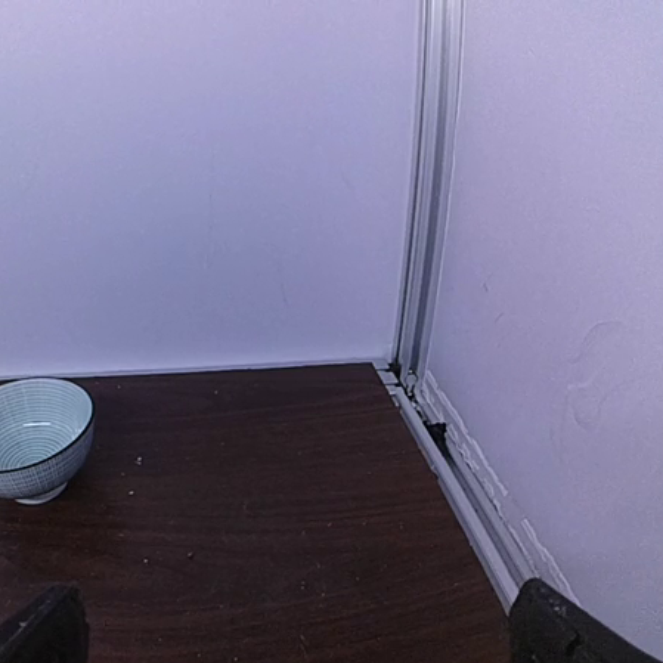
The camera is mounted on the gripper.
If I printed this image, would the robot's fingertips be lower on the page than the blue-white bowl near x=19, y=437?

Yes.

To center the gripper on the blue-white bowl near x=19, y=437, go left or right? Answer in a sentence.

To bring the tool in line with the blue-white bowl, nudge it left.

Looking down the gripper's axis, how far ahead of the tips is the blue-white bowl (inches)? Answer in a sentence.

The along-axis distance from the fingertips to the blue-white bowl works out to 8.6 in.

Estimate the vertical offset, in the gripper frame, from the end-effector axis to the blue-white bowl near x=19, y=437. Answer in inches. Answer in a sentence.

In the gripper's own frame, the vertical correction needed to align with the blue-white bowl near x=19, y=437 is 4.2 in down.

